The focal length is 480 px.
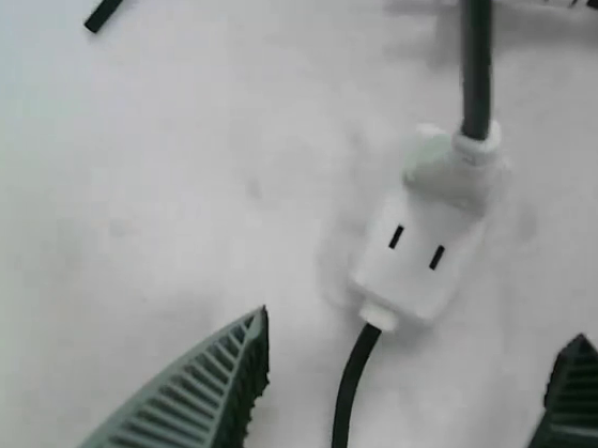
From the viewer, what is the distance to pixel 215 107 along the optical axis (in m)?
0.17

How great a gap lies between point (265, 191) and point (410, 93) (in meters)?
0.06

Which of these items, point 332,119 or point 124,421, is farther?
point 332,119

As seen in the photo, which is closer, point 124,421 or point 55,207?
point 124,421

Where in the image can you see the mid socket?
[415, 257]

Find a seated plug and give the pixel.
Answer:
[449,161]

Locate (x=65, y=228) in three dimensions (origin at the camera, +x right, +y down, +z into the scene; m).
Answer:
(-0.089, 0.002, 0.185)

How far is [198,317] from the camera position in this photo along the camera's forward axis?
0.573 ft

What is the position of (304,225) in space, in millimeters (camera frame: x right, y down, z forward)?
(2, 0, 167)

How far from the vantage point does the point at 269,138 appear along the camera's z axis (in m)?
0.17

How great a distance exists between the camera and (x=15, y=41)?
7.50 inches

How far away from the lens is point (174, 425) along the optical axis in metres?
0.09

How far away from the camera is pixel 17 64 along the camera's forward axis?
0.623 ft

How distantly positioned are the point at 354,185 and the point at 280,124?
0.03 m

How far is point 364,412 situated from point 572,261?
0.08m

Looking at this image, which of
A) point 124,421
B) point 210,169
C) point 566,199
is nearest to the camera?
point 124,421

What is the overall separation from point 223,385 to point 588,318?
0.386 feet

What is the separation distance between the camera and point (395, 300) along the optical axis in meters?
0.15

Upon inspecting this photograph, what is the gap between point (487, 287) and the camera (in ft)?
0.51
